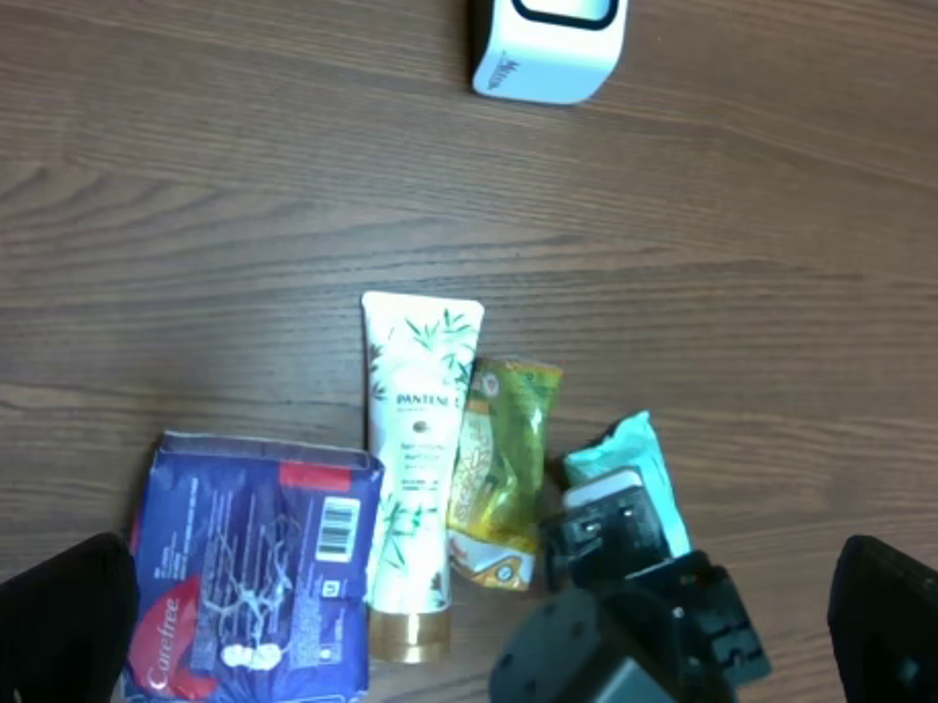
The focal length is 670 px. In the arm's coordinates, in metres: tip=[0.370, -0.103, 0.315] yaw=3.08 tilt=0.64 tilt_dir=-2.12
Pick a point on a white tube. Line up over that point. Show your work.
White tube: pixel (421, 327)
Spot straight below the gripper: (298, 447)
Error right in the image ≈ 0.074 m
Error up in the image ≈ 0.072 m
Image right, in the arm's axes = (cos(yaw), sin(yaw)) = (cos(3.08), sin(3.08)) = (-0.998, 0.062)
Image up, in the arm's axes = (-sin(yaw), cos(yaw)) = (-0.062, -0.998)
Move = error right × image right + error up × image up = 0.074 × (-0.998, 0.062) + 0.072 × (-0.062, -0.998) = (-0.078, -0.067) m
Target = tip + move = (0.370, -0.103) + (-0.078, -0.067) = (0.292, -0.170) m
Length of the move = √((-0.078)² + (-0.067)²) = 0.103 m
Lined up before moving (within 0.02 m)? 0.103 ≥ 0.02, so no
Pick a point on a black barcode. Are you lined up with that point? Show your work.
Black barcode: pixel (340, 516)
Spot straight below the gripper: (298, 447)
Error right in the image ≈ 0.022 m
Error up in the image ≈ -0.035 m
Image right, in the arm's axes = (cos(yaw), sin(yaw)) = (cos(3.08), sin(3.08)) = (-0.998, 0.062)
Image up, in the arm's axes = (-sin(yaw), cos(yaw)) = (-0.062, -0.998)
Move = error right × image right + error up × image up = 0.022 × (-0.998, 0.062) + (-0.035) × (-0.062, -0.998) = (-0.020, 0.036) m
Target = tip + move = (0.370, -0.103) + (-0.020, 0.036) = (0.350, -0.067) m
Length of the move = √((-0.020)² + 0.036²) = 0.041 m
Lined up (within 0.02 m)? 0.041 ≥ 0.02, so no
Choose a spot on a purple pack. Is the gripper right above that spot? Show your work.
Purple pack: pixel (254, 528)
Spot straight below the gripper: (298, 447)
Error right in the image ≈ -0.022 m
Error up in the image ≈ -0.039 m
Image right, in the arm's axes = (cos(yaw), sin(yaw)) = (cos(3.08), sin(3.08)) = (-0.998, 0.062)
Image up, in the arm's axes = (-sin(yaw), cos(yaw)) = (-0.062, -0.998)
Move = error right × image right + error up × image up = -0.022 × (-0.998, 0.062) + (-0.039) × (-0.062, -0.998) = (0.024, 0.038) m
Target = tip + move = (0.370, -0.103) + (0.024, 0.038) = (0.394, -0.065) m
Length of the move = √(0.024² + 0.038²) = 0.045 m
Lined up (within 0.02 m)? 0.045 ≥ 0.02, so no
